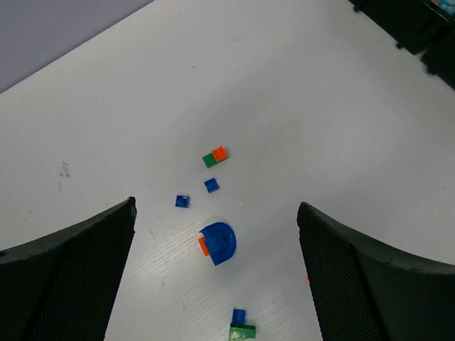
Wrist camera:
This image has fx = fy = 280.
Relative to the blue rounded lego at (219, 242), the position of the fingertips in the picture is higher.
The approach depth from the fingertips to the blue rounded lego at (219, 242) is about 7.0 centimeters.
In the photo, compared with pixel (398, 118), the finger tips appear lower.
